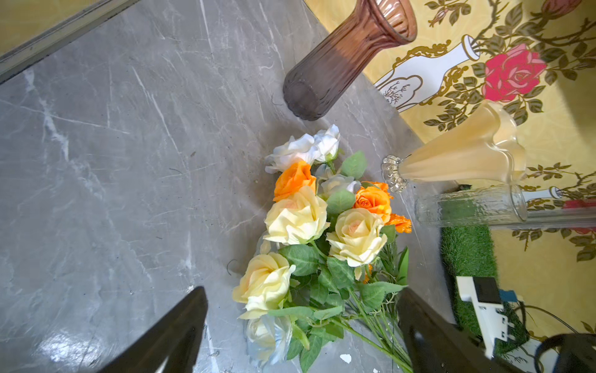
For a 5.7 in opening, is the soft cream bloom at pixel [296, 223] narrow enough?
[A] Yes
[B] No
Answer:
A
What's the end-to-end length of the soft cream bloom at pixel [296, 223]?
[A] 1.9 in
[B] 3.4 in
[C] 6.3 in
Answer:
B
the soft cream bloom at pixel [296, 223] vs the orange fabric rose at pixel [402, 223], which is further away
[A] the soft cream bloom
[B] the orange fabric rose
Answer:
B
